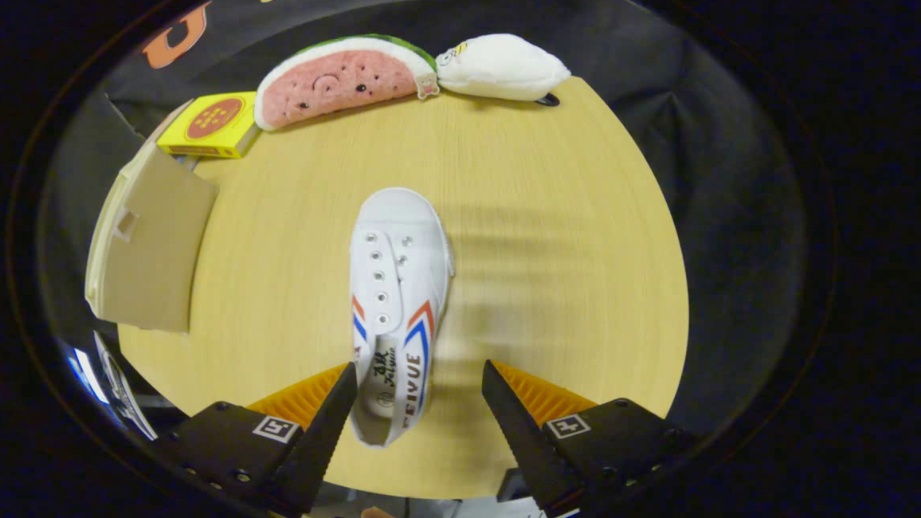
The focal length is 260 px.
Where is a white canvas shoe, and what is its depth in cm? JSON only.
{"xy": [396, 298], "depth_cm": 18.4}
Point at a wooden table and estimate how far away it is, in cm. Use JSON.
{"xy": [561, 266], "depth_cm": 21.7}
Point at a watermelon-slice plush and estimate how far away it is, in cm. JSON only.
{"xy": [342, 79], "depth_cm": 25.9}
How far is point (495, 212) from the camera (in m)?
0.246
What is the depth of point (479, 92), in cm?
28.8
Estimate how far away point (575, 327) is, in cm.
19.3
